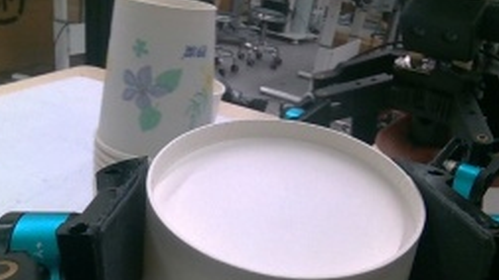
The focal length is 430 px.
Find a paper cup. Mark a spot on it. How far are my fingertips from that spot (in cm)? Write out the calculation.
Where the fingertips would meet: pixel (267, 213), depth ≈ 11.4 cm
Paper cup: pixel (156, 105), depth ≈ 22.3 cm
Forward = object depth − fingertip depth = 22.3 − 11.4 = 10.9 cm
Right of the fingertips ≈ -4.8 cm
Down from the fingertips ≈ -4.9 cm
Distance = √(forward² + right² + down²) = √(10.9² + (-4.8)² + (-4.9)²) = 12.9 cm
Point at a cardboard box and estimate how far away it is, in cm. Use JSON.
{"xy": [2, 2], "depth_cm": 221.1}
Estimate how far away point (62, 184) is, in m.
0.375
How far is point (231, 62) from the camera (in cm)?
343.3
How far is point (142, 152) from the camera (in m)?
0.232
